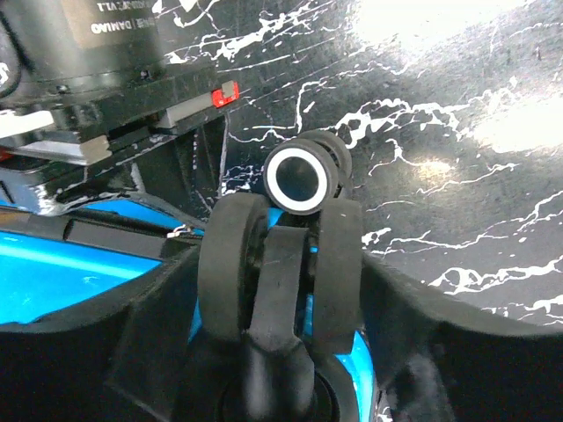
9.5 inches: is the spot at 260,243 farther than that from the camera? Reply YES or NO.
NO
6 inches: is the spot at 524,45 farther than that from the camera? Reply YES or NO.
YES
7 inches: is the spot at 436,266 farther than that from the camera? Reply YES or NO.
YES
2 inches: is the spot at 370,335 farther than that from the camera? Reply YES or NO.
YES
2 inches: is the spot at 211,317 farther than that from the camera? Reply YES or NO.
YES
